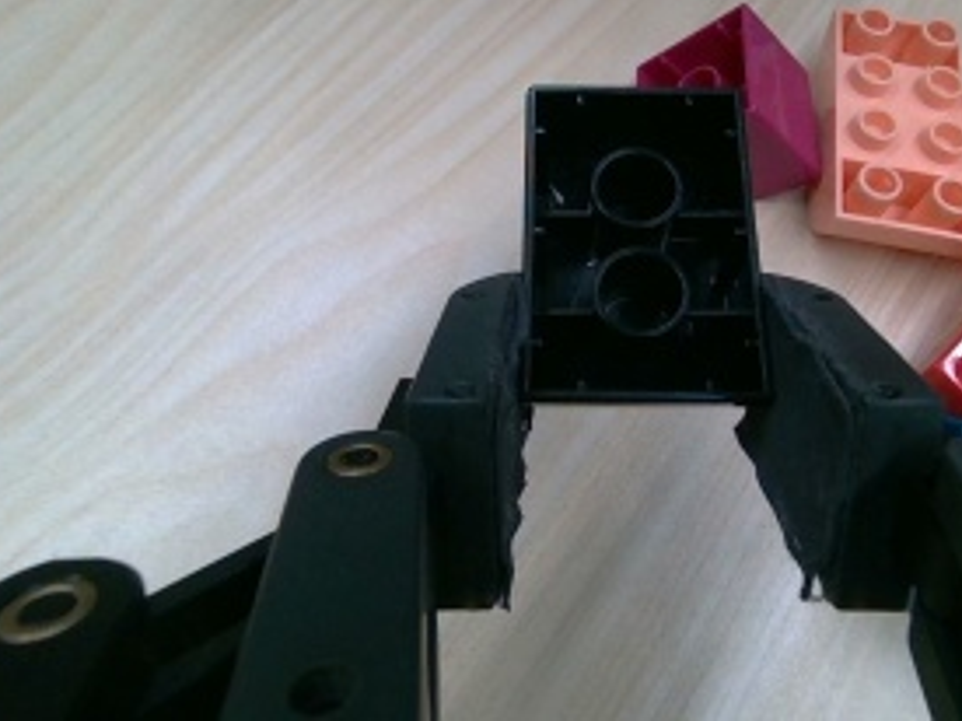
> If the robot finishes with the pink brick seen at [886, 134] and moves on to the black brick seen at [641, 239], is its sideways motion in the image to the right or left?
Left
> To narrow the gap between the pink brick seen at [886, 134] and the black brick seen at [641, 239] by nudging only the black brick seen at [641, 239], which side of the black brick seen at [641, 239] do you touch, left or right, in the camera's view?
Left
